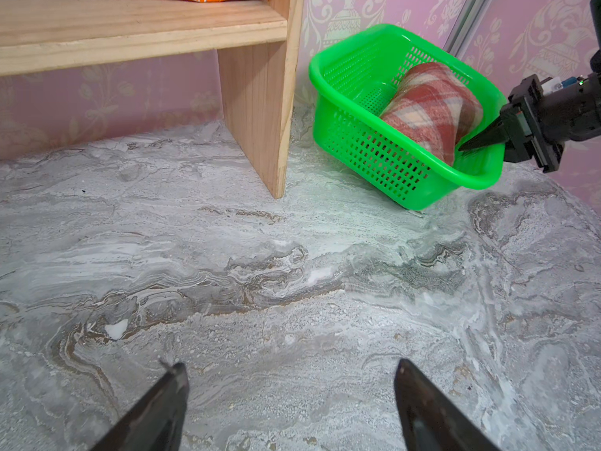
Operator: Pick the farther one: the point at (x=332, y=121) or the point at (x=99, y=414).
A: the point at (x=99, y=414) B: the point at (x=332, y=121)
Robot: B
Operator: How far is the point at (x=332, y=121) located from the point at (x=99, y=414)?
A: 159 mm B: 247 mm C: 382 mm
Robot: C
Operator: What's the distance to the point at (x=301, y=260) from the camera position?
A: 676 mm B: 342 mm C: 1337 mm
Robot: B
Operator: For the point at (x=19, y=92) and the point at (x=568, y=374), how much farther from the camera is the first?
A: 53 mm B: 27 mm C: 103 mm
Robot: A
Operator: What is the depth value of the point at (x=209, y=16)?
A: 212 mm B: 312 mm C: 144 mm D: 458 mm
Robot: A
